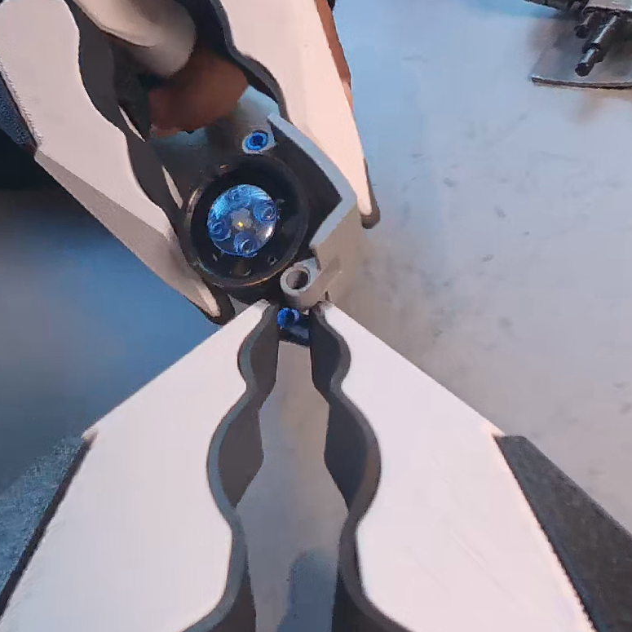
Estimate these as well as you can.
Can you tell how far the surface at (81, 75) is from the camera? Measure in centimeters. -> 17.1 centimetres
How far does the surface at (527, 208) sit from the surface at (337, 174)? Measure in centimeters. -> 8.6 centimetres
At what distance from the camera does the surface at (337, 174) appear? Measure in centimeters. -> 14.5 centimetres
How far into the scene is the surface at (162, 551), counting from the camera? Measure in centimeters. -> 7.5 centimetres
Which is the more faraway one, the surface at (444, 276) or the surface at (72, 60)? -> the surface at (444, 276)
